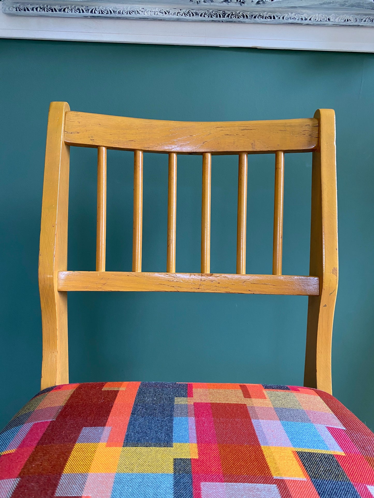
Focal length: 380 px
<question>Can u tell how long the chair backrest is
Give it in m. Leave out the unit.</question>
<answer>0.408</answer>
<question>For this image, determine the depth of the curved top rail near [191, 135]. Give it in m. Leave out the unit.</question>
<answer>0.555</answer>
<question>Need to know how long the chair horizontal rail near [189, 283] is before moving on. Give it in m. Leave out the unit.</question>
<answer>0.362</answer>
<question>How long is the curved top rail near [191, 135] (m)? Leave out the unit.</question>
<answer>0.360</answer>
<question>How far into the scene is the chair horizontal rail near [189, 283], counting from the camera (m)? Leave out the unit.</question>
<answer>0.535</answer>
